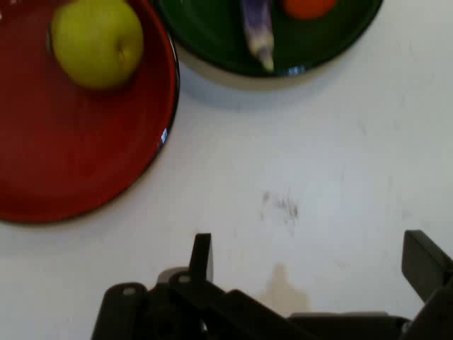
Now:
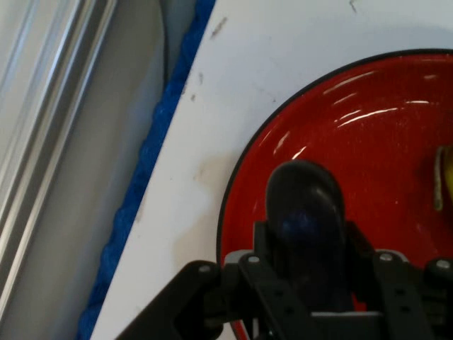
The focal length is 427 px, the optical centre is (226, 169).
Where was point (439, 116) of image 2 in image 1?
[56, 9]
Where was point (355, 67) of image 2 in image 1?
out of view
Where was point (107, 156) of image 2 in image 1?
out of view
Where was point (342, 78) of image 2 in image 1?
out of view
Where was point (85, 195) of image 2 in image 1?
out of view
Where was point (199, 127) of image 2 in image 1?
out of view
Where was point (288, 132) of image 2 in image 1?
out of view
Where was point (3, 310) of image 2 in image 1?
out of view
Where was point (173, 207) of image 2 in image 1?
out of view
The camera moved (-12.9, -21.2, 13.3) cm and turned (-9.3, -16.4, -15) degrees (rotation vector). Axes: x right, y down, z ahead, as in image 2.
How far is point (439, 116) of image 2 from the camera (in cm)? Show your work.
In image 1: (56, 9)
Lens distortion: small
Corrected for the turn = (56, 9) rotated by (9.3, 16.4, 15) degrees = (233, -88)
Parallax in x = 233 - 439 = -206 px
Pixels from centre = 233 - 226 = 7 px
Depth = (focal length · move right - pixels from centre · move ahead) / parallax = (427 · (-12.9) - 7 · 13.3) / (-206) = (-5508.3 - 93.1) / (-206) = -5601.4 / (-206) = 27.2 cm
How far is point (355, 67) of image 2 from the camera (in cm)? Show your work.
In image 1: out of view, so can't triangulate
Depth by eye ≈ 26.4 cm
